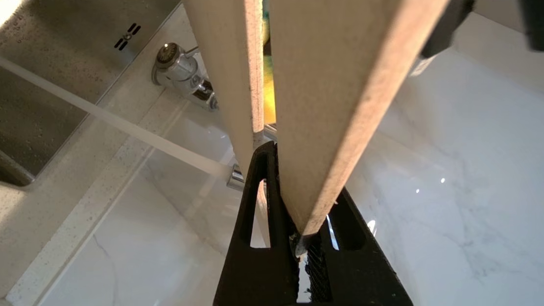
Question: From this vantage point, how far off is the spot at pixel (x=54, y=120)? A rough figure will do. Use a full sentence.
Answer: Along the camera's viewing axis, the spot at pixel (x=54, y=120) is 42cm out.

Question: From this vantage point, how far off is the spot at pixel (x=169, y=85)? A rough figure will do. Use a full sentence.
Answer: Along the camera's viewing axis, the spot at pixel (x=169, y=85) is 51cm out.

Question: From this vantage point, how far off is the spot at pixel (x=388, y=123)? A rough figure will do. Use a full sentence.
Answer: Along the camera's viewing axis, the spot at pixel (x=388, y=123) is 54cm out.

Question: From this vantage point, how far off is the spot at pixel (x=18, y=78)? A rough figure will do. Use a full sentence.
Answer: Along the camera's viewing axis, the spot at pixel (x=18, y=78) is 44cm out.

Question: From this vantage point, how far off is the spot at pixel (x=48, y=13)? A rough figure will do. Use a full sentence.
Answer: Along the camera's viewing axis, the spot at pixel (x=48, y=13) is 47cm out.

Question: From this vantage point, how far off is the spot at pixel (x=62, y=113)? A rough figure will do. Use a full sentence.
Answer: Along the camera's viewing axis, the spot at pixel (x=62, y=113) is 43cm out.

